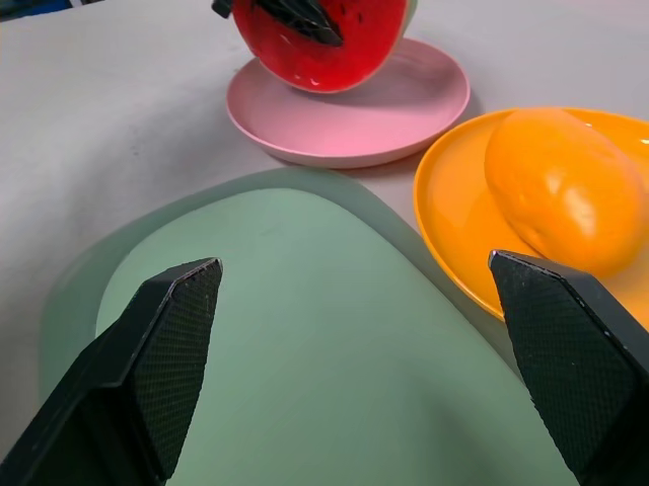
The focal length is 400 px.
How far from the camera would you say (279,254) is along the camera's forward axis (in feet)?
0.804

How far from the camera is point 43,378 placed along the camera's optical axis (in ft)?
0.693

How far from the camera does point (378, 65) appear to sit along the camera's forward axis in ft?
0.950

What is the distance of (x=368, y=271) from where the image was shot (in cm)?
22.9

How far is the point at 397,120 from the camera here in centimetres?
31.9

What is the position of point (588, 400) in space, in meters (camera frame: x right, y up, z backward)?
(0.045, -0.026, -0.065)

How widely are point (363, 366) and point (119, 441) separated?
14.9cm

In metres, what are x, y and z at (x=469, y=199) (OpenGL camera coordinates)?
(0.094, 0.027, -0.251)

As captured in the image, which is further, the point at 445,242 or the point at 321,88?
the point at 321,88

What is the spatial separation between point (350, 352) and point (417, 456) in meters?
0.055

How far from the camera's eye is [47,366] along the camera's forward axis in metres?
0.216

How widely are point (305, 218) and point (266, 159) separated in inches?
2.90

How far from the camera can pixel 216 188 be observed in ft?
0.954

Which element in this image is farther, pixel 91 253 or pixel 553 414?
pixel 91 253

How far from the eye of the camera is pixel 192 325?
81 millimetres

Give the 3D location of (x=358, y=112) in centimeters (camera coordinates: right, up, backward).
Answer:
(3.3, 10.9, -33.5)

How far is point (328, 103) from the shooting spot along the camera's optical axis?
35.0 cm

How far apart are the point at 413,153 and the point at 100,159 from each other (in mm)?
259

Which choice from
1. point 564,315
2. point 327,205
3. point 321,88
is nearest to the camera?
point 564,315

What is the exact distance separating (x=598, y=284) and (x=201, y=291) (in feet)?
0.260

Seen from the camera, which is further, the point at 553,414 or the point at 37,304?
the point at 37,304

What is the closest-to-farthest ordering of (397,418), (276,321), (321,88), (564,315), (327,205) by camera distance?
(564,315)
(397,418)
(276,321)
(327,205)
(321,88)

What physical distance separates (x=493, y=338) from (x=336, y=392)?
0.266 feet
